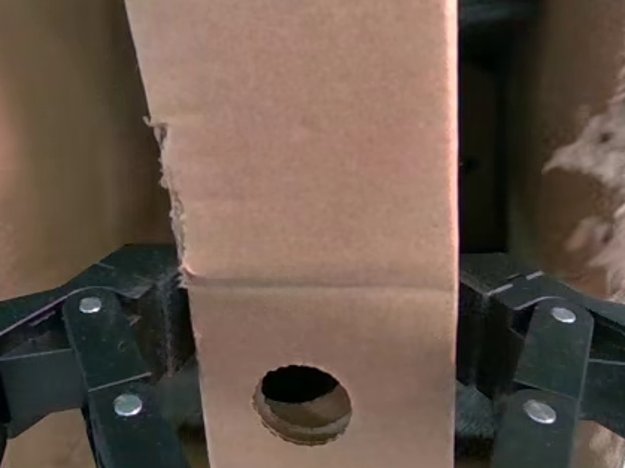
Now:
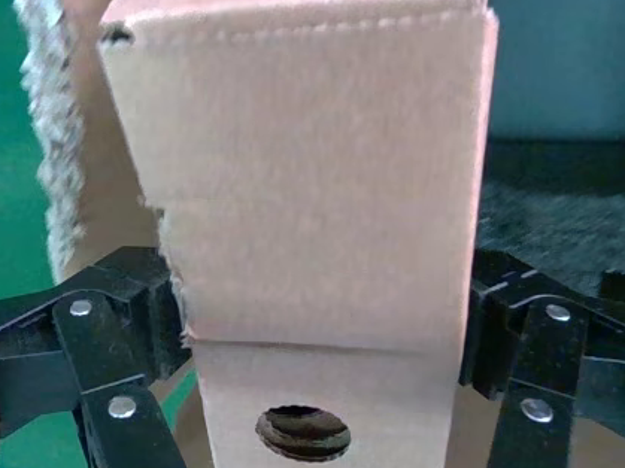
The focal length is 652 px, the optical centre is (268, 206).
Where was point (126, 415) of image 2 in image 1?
on the gripper
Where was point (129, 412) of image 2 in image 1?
on the gripper
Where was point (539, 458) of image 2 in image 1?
on the gripper
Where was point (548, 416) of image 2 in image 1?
on the gripper
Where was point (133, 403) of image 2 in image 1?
on the gripper
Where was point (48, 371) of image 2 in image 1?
on the gripper
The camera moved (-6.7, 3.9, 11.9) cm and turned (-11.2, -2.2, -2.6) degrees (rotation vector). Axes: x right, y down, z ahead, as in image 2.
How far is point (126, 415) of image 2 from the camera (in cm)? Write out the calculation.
Same point in image 1: it moves with the camera, so can't triangulate
Estimated depth ≈ 9.2 cm
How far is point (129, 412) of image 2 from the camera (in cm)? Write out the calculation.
Same point in image 1: it moves with the camera, so can't triangulate
Estimated depth ≈ 9.3 cm
